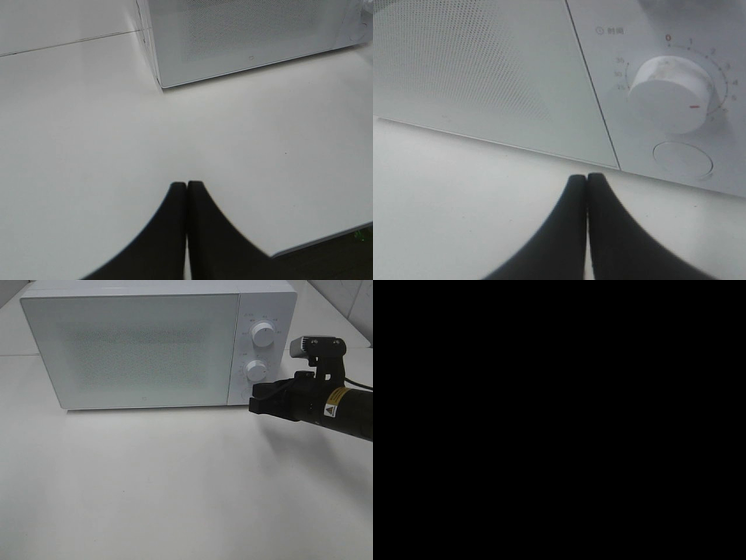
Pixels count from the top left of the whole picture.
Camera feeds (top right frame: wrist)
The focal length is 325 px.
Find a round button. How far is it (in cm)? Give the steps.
Pixel: (683, 159)
Edge pixels: (653, 152), (712, 165)
Apparent span = sqrt((712 - 653)^2 + (165 - 152)^2) = 60 px
Actual span ≈ 3.6 cm
Depth = focal length * actual span / apparent span = 325 * 3.6 / 60 = 19.5 cm
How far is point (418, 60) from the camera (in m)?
0.246
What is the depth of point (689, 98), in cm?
14.1
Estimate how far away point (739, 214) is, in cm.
21.7
